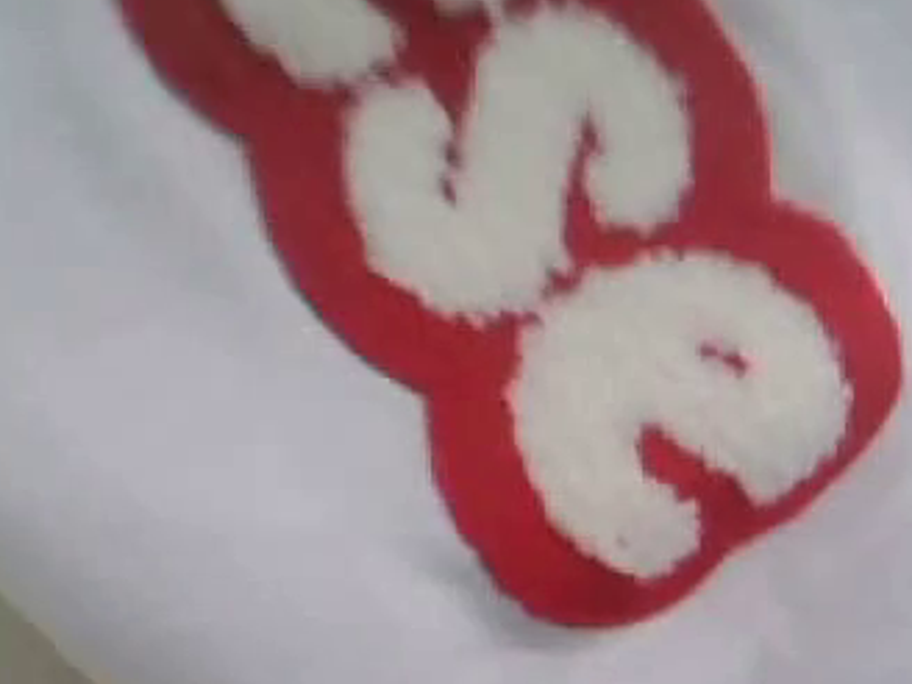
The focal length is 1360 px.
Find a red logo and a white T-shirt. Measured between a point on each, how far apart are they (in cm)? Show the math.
Red logo: pixel (499, 120), depth ≈ 20.3 cm
White T-shirt: pixel (788, 371), depth ≈ 21.1 cm
Difference across the image ≈ 5.7 cm
Depth difference = 21.1 - 20.3 = 0.8 cm
Straight-line distance = √(difference across the image² + depth difference²) = √(5.7² + 0.8²) = 5.8 cm
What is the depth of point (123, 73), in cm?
18.3
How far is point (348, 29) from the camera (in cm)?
19.3
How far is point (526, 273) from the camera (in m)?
0.204
